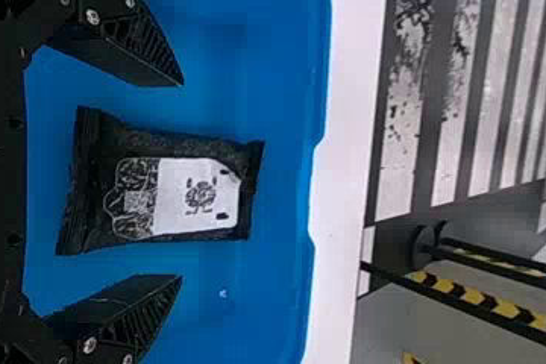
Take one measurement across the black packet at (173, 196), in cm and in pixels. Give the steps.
Real size ≈ 13.1 cm
Opposite edges: (72, 180), (251, 210)
Size in pixels = √((251 − 72)² + (210 − 180)²) = 181 px
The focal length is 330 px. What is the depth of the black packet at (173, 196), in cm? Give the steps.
Distance = focal length × real size ÷ size in pixels = 330 × 13.1 ÷ 181 = 23.9 cm
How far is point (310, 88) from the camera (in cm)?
25.0
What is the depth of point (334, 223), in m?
0.407
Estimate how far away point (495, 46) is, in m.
2.754
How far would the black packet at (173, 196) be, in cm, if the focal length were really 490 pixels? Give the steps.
Distance = focal length × real size ÷ size in pixels = 490 × 13.1 ÷ 181 = 35.5 cm
